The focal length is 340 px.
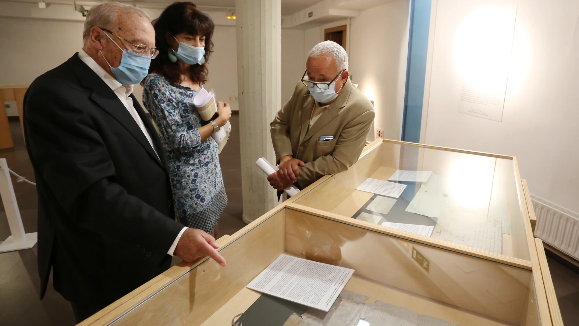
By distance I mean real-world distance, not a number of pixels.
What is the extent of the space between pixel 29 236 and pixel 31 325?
1440 millimetres

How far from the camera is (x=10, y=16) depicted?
341 inches

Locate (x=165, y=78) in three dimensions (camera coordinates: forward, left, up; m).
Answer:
(1.79, 0.66, 0.45)

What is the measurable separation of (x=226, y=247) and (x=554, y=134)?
10.1ft

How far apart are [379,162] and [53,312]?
2414 millimetres

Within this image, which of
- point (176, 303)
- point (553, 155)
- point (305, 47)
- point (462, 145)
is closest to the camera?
point (176, 303)

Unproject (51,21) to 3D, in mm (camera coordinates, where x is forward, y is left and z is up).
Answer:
(9109, 6421, 3821)

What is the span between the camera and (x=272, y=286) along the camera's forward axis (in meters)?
1.18

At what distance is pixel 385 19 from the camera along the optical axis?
19.7ft

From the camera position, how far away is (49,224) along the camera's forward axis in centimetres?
117

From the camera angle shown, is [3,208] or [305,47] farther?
[305,47]

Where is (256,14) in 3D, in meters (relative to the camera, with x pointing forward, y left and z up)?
(2.98, 0.29, 1.31)

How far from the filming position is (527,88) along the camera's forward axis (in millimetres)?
3088

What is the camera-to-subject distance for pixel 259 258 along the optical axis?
1268mm

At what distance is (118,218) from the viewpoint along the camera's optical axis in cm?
101

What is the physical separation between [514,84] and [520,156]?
0.69 m

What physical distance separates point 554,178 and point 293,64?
31.0ft

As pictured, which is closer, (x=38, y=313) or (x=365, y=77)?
(x=38, y=313)

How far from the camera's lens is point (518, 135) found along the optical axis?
10.6 feet

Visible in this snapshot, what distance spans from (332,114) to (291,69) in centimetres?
1009

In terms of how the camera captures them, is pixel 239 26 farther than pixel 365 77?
No

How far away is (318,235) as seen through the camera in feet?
4.35

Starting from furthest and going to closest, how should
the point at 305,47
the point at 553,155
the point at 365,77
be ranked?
the point at 305,47
the point at 365,77
the point at 553,155
